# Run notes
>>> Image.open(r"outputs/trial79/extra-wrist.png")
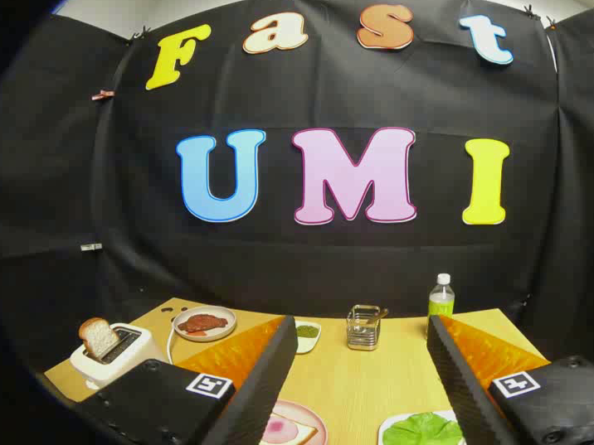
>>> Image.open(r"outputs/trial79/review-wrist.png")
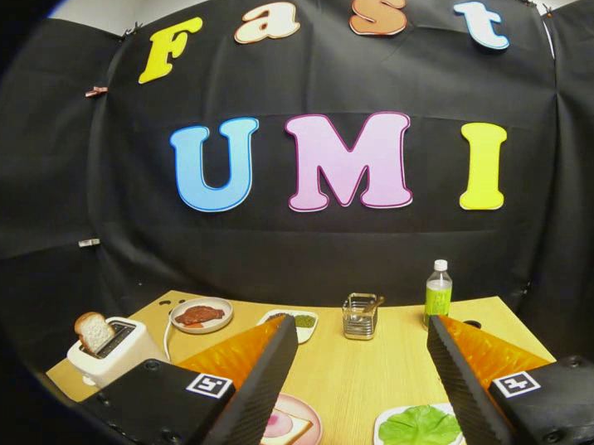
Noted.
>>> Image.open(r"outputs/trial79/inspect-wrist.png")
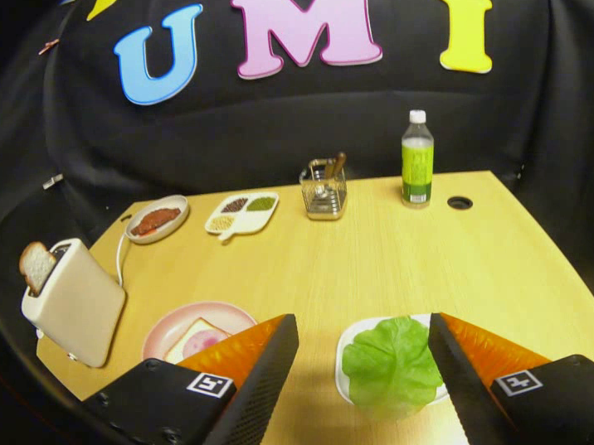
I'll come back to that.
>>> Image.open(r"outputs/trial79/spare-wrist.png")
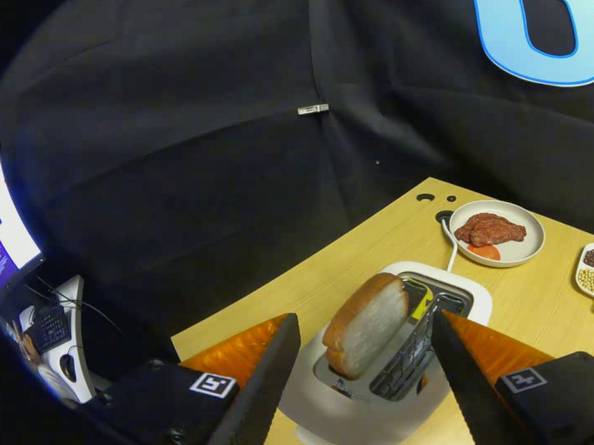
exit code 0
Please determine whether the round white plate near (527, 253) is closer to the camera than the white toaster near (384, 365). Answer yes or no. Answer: no
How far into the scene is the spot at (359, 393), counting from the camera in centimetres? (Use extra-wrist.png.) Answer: approx. 44.3 cm
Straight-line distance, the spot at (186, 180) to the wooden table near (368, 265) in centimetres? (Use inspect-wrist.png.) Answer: approx. 66.9 cm
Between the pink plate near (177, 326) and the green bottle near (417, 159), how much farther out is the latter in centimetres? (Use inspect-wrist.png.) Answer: approx. 10.1 cm
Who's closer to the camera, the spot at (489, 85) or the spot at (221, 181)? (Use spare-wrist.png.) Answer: the spot at (489, 85)
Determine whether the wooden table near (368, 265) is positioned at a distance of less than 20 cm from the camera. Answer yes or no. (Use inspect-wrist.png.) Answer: no
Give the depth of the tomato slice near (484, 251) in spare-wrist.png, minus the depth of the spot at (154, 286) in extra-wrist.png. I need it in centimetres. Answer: -61.0 cm
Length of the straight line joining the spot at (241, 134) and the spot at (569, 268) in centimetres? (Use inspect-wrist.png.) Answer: approx. 82.6 cm
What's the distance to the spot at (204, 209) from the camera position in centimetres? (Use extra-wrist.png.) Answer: approx. 89.8 cm
